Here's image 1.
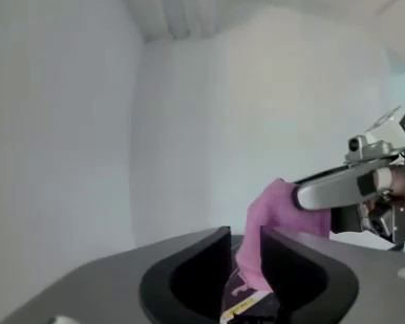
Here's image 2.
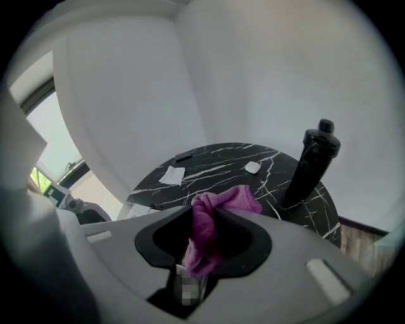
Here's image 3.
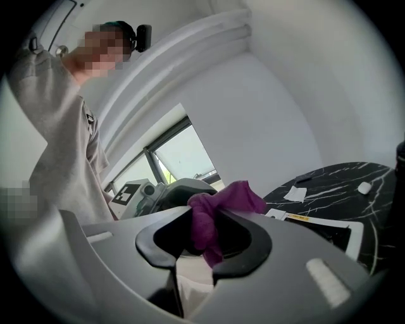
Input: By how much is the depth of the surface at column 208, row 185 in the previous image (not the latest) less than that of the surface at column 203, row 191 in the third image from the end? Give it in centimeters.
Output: 66.6 centimeters.
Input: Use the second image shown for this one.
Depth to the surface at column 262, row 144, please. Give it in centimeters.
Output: Approx. 65.4 centimeters.
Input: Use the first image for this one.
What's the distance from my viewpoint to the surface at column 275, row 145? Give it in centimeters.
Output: Approx. 96.2 centimeters.
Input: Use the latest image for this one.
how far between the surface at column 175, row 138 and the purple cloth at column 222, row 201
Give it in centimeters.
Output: Approx. 160.1 centimeters.
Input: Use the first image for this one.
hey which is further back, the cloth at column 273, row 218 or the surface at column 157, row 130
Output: The surface at column 157, row 130.
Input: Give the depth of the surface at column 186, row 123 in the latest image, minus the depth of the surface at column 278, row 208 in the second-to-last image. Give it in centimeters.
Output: 117.5 centimeters.
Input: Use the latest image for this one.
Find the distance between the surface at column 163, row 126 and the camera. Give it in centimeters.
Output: Approx. 130.9 centimeters.
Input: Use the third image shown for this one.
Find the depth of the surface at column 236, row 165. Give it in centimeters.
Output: Approx. 96.8 centimeters.
